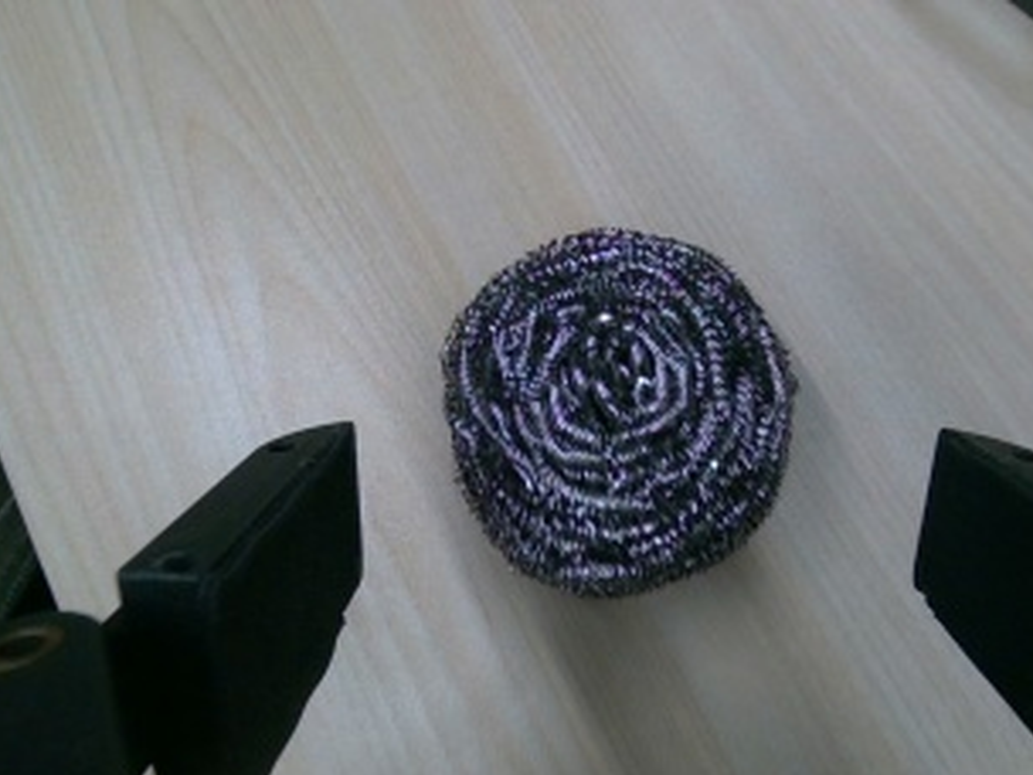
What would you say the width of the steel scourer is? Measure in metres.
Approx. 0.056 metres.
